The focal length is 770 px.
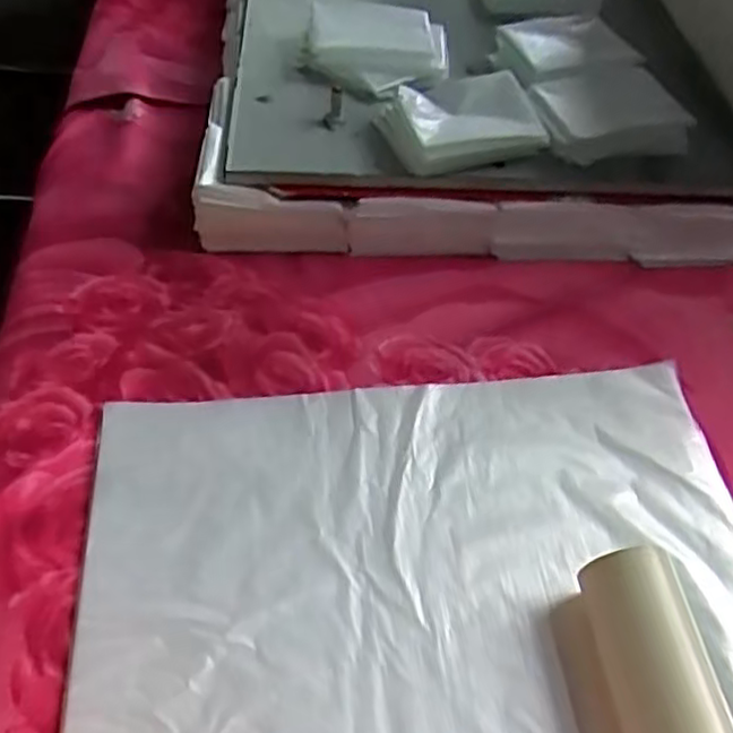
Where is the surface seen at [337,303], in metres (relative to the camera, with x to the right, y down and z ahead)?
(-0.016, -0.035, 0.429)

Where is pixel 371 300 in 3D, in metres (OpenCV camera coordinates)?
(0.003, -0.038, 0.437)

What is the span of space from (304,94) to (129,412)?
23.6 cm

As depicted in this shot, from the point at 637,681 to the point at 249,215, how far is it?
311mm

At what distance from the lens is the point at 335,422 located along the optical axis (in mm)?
384

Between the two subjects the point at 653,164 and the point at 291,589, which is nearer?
the point at 291,589

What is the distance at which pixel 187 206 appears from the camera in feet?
1.533

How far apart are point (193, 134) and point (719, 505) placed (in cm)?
38.7

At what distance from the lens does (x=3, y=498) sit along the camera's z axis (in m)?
0.348

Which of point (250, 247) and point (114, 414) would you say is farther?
point (250, 247)

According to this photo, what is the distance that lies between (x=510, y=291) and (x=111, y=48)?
1.211ft

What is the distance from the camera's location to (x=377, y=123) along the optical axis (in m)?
0.480

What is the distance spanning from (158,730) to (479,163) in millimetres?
339

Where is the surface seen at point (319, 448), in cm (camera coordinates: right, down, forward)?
(-2.3, 4.0, 37.4)

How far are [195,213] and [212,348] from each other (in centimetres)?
9.4

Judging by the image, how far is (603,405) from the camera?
0.401m

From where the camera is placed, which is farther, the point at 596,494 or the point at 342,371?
the point at 342,371

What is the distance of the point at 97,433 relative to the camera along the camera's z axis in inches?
14.86

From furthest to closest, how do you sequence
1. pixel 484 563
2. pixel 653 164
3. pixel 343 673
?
pixel 653 164, pixel 484 563, pixel 343 673

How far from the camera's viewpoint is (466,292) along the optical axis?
446mm

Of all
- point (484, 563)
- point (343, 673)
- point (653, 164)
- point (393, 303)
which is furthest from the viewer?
point (653, 164)

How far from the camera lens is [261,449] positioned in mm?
368

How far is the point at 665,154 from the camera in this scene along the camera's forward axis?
47.4cm
